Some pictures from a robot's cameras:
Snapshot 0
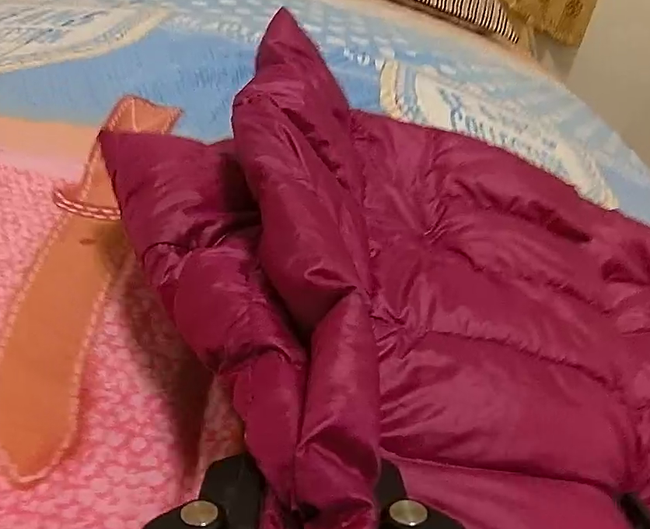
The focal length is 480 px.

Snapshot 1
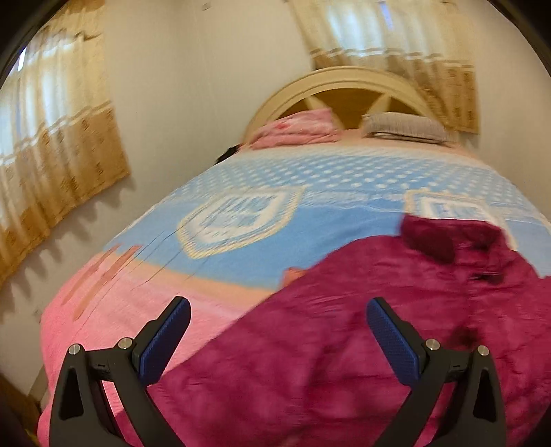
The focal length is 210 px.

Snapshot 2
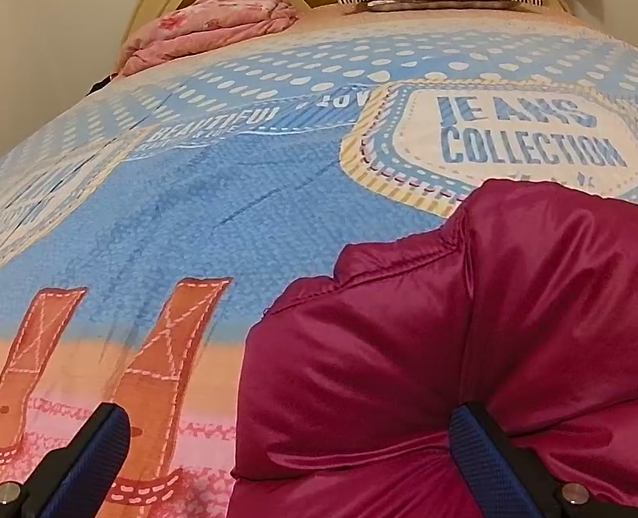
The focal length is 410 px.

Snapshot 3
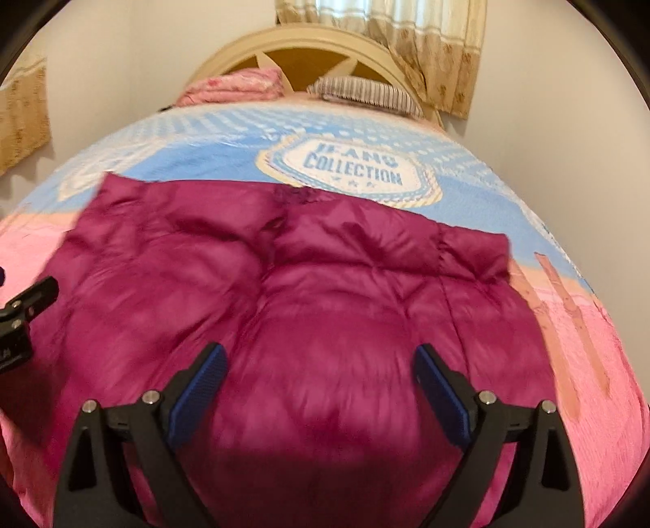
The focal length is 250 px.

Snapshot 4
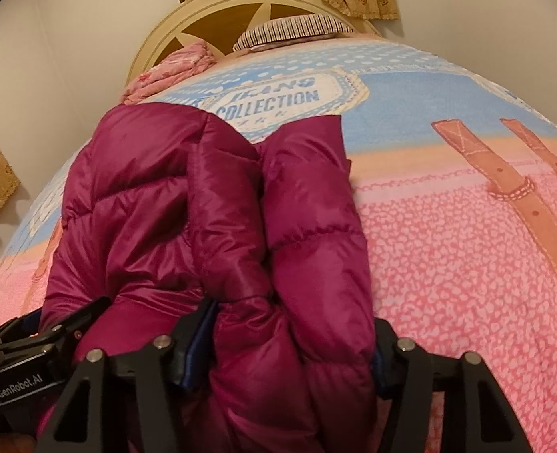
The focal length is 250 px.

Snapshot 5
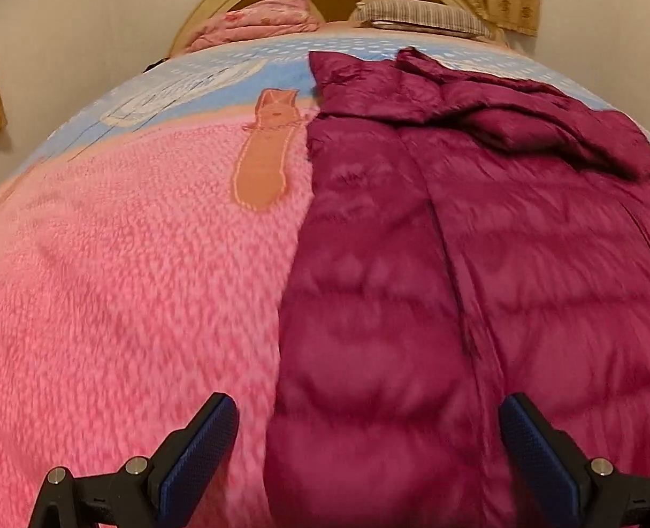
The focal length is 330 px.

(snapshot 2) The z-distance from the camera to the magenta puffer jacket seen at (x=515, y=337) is 4.0 inches.
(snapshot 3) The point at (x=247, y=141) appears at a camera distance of 17.6 inches.
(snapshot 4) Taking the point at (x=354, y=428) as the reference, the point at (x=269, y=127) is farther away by 8.9 inches.
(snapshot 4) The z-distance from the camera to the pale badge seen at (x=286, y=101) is 13.6 inches.
